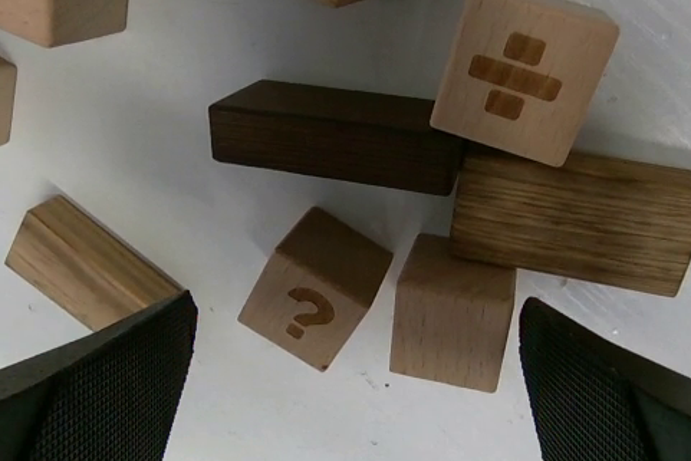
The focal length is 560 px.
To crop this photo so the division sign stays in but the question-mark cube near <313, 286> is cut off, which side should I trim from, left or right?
left
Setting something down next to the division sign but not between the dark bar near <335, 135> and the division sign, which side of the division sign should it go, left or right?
right
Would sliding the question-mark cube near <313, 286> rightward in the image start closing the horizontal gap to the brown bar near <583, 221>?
yes
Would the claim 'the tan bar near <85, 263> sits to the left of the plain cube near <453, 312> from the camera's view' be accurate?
yes
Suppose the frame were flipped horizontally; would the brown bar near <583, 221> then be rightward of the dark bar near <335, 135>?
no
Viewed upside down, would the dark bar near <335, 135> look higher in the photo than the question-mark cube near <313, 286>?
no
